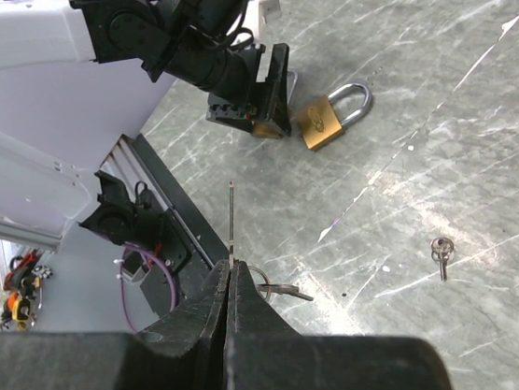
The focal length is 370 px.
(1) When adding a border on one side to centre the tiny metal key at 441,247, which side gets the border, left or right?
Solution: Right.
(2) A person stands in front of the camera, facing it. Which of their hands, left or right, is farther from the tiny metal key at 441,247?
Solution: Right.
